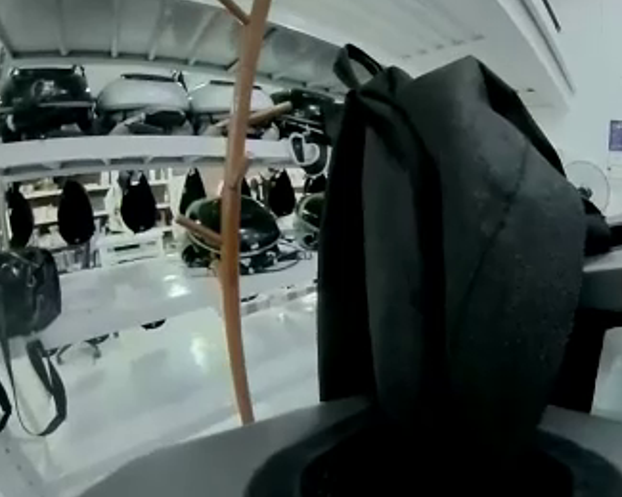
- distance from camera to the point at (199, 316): 1.7 m.
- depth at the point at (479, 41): 2.2 m.
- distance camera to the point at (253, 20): 0.5 m.
